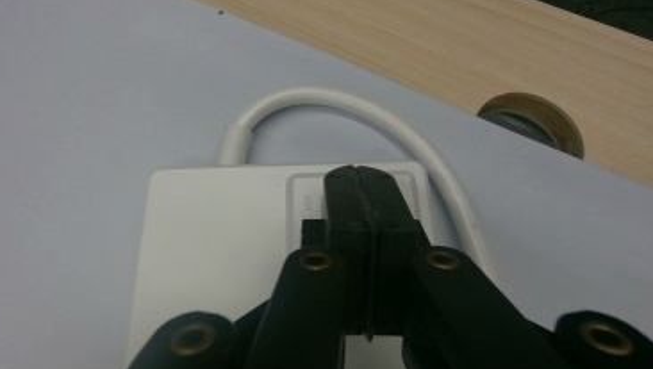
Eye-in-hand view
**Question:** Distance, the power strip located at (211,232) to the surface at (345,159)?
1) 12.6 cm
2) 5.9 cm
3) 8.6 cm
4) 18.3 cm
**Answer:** 2

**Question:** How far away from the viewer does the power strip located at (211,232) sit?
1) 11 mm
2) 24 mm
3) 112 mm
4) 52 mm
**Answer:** 3

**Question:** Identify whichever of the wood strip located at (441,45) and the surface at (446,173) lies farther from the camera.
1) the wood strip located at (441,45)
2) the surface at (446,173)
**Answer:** 1

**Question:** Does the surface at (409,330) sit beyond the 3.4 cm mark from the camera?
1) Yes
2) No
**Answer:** 1

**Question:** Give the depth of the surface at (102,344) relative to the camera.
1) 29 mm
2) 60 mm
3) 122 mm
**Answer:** 3

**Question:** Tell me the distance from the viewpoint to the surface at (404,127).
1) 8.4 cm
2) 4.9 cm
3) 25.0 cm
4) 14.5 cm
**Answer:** 4

